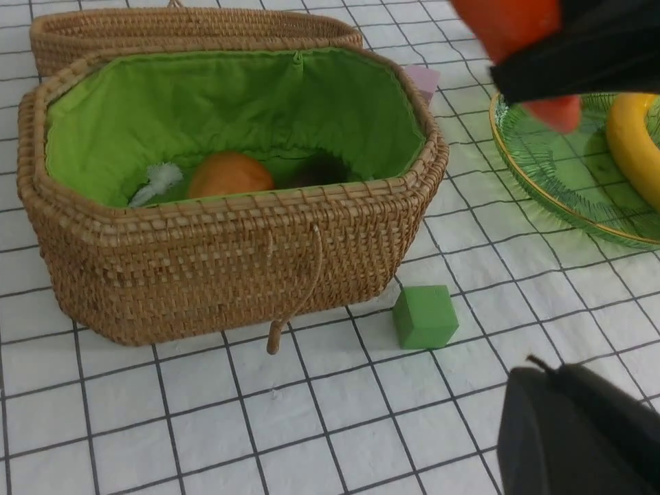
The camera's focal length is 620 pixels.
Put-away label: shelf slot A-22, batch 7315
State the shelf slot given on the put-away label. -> Shelf slot A-22
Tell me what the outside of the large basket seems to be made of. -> Woven wicker or rattan
Checking: how far is the spot at (491,371) from the white tuft located at (157,181)? Use a full sentence. -> Taking depth into account, the spot at (491,371) and the white tuft located at (157,181) are 29.4 centimeters apart.
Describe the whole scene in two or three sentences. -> A wicker basket with a green lining sits on a white tiled surface, holding a round orange-brown item, a white tuft and something dark. A green block is in front of it, and a green plate with a curved yellow item on it is at the right. A dark gripper reaches in from the right, with a blurry red-orange object near its upper jaw.
The spot at (573,463) vs the white tuft located at (157,181): is the first one farther from the camera? (Y/N) -> N
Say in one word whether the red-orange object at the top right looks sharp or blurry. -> Blurry
Where along the depth axis is the spot at (373,260), counting from the camera? Use a full sentence. -> The distance between the lens and the spot at (373,260) is 41.8 centimeters.
